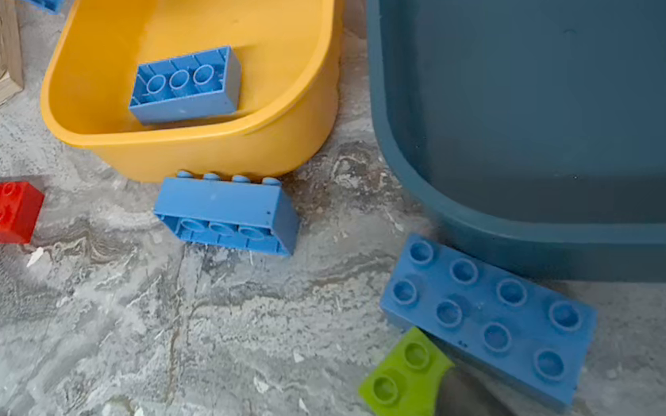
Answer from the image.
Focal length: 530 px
Range to pixel (326, 55)?
Answer:
Somewhere near 0.225 m.
For this image, determine the depth of pixel (432, 397).
Answer:
The depth is 0.213 m.
Give the depth of pixel (522, 69) relative to the camera.
Answer:
Maybe 0.275 m.
So how far away from us is pixel (643, 168) in this picture?
Answer:
Somewhere near 0.247 m.
Which one is deeper in the image, pixel (375, 261) or pixel (483, 404)?
Answer:
Pixel (375, 261), by depth.
Work out how far pixel (5, 159) is from the camera's viewpoint.
Answer:
The camera is 0.336 m from pixel (5, 159).
